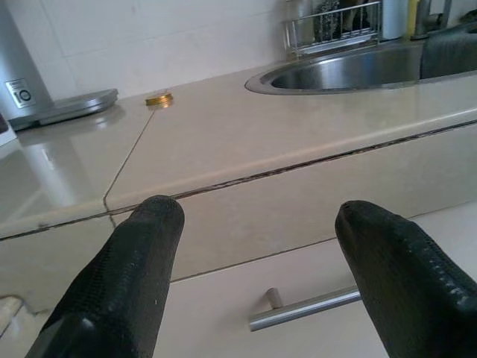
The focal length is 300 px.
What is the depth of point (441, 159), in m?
0.233
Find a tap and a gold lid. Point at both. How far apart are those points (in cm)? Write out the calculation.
Tap: at (428, 22), depth ~ 64.7 cm
Gold lid: at (162, 100), depth ~ 54.7 cm
Gap in the image plane ~ 57.8 cm
Depth gap = 64.7 - 54.7 = 10.0 cm
Total distance = sqrt(gap in the image plane**2 + depth gap**2) = sqrt(57.8**2 + 10.0**2) = 58.7 cm
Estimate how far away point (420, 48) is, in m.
0.622
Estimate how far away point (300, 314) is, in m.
0.263
